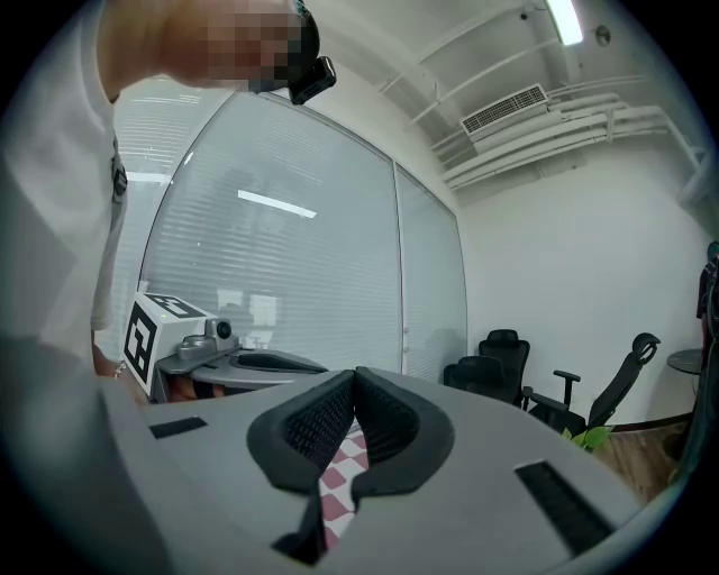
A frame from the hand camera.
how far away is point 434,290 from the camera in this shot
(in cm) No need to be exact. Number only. 114
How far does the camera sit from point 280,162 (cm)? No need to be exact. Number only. 59
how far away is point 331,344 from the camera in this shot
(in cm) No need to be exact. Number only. 64
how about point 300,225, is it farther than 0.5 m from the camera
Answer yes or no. yes
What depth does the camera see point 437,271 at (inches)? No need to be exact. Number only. 48
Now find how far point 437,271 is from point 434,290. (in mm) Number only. 167
